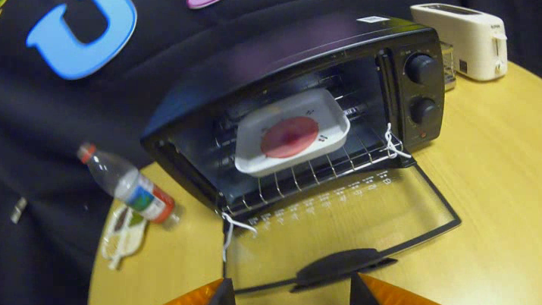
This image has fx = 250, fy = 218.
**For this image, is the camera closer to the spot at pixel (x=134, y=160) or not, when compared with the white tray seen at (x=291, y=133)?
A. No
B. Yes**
A. No

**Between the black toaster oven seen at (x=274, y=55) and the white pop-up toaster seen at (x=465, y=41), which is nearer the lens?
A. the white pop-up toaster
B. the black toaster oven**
B. the black toaster oven

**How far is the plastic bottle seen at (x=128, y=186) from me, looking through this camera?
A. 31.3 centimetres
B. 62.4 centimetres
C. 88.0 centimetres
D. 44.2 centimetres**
A. 31.3 centimetres

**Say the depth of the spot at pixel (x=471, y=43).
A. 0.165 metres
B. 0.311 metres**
B. 0.311 metres

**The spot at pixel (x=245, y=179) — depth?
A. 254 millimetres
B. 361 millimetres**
B. 361 millimetres

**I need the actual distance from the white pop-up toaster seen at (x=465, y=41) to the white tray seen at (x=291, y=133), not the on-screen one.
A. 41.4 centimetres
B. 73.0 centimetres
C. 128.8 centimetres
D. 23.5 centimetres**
A. 41.4 centimetres

